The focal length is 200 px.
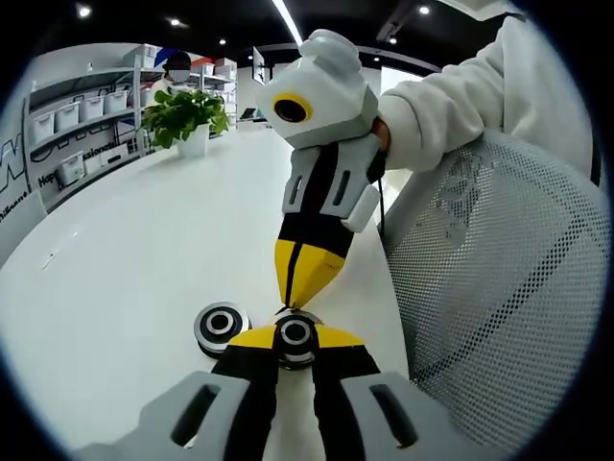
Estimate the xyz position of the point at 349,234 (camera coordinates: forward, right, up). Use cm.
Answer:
(13.1, 3.1, -0.1)

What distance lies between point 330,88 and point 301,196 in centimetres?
8.3

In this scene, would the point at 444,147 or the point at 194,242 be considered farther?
the point at 194,242

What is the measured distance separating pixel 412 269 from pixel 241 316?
7.93 inches

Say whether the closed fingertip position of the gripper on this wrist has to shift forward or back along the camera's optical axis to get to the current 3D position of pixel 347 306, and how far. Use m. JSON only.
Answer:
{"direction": "forward", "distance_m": 0.049}

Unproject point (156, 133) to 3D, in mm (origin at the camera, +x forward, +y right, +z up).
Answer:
(558, -557, 387)

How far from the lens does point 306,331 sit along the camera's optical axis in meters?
0.123

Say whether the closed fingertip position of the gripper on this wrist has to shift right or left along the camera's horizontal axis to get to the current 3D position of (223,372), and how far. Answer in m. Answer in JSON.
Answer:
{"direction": "left", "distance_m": 0.036}

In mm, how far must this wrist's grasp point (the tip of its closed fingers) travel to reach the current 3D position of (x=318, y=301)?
55

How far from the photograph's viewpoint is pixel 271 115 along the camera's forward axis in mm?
130

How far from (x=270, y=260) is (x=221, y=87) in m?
4.803

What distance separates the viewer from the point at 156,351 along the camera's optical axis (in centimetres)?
11.0

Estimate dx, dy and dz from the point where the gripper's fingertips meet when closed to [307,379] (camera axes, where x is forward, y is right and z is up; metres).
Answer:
(-0.005, 0.000, -0.039)

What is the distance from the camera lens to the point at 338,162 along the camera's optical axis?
0.451ft

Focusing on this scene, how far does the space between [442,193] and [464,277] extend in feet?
0.354

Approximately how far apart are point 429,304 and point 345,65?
234 millimetres

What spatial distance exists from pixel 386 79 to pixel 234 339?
20.324 ft

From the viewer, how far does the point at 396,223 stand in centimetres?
26.2

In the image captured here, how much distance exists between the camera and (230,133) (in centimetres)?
139.0

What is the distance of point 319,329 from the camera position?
0.103 m

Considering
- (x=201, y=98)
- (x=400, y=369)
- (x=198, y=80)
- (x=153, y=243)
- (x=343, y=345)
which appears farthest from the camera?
(x=198, y=80)

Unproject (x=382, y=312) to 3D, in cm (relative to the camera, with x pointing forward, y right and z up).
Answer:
(15.7, 6.9, -6.8)

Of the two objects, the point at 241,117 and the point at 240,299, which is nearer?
the point at 240,299

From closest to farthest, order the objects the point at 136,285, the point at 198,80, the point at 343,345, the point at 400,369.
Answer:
the point at 343,345 → the point at 400,369 → the point at 136,285 → the point at 198,80

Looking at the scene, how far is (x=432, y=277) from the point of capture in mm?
191

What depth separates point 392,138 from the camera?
164 mm

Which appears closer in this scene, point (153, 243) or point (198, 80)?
point (153, 243)
